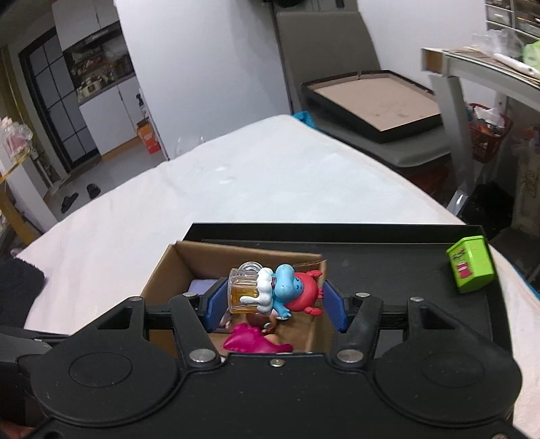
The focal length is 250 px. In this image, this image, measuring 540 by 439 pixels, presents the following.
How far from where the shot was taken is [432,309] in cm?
7.6

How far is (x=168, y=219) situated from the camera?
0.43 metres

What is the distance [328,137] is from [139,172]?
1704 millimetres

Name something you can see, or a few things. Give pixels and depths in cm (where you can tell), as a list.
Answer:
- green cube [469,268]: 20.0 cm
- grey desk [489,78]
- beer mug [273,292]: 12.2 cm
- box [176,267]: 23.0 cm

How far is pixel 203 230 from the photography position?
350 mm

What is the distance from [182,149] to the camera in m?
1.32

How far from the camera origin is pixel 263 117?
156.7 centimetres

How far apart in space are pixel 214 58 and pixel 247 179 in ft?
3.90

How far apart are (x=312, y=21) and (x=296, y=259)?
2.689 ft

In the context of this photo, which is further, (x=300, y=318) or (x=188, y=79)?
(x=188, y=79)

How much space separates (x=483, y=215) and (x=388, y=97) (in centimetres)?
44.6

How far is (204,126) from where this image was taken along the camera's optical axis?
1431 millimetres

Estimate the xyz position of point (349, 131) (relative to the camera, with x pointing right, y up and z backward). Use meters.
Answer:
(0.182, 0.227, -0.583)

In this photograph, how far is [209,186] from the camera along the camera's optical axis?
48.2 cm

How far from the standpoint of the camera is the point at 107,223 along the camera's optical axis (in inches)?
18.61

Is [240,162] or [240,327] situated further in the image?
[240,162]

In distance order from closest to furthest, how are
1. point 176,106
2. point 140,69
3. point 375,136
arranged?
point 375,136 → point 140,69 → point 176,106

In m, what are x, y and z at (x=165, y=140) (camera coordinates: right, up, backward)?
(-0.683, 0.499, -1.374)
